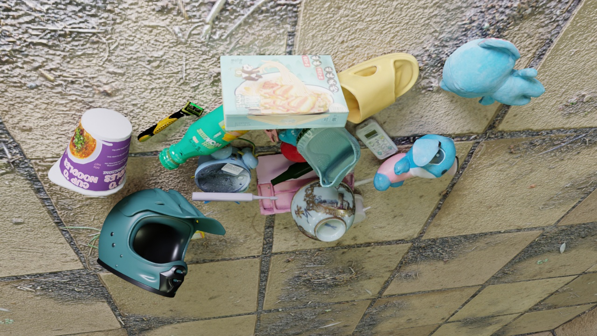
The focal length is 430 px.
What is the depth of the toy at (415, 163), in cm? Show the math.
Edges: (374, 177), (456, 157)
True size parallel to the image plane ≈ 19.4 cm
Size in the image = sqrt((456 - 374)^2 + (177 - 157)^2) = 84 px
Depth = focal length * true size / size in the image = 430 * 19.4 / 84 = 99.3 cm
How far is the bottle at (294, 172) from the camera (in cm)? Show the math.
Edges: (271, 183), (309, 164)
True size parallel to the image plane ≈ 9.3 cm
Size in the image = sqrt((309 - 271)^2 + (183 - 164)^2) = 42 px
Depth = focal length * true size / size in the image = 430 * 9.3 / 42 = 95.2 cm
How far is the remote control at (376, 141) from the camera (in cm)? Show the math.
Edges: (360, 123), (388, 157)
True size parallel to the image plane ≈ 9.6 cm
Size in the image = sqrt((388 - 360)^2 + (157 - 123)^2) = 44 px
Depth = focal length * true size / size in the image = 430 * 9.6 / 44 = 93.8 cm
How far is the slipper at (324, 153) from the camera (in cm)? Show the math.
Edges: (297, 148), (360, 148)
True size parallel to the image plane ≈ 12.6 cm
Size in the image = 360 - 297 = 63 px
Depth = focal length * true size / size in the image = 430 * 12.6 / 63 = 86.0 cm
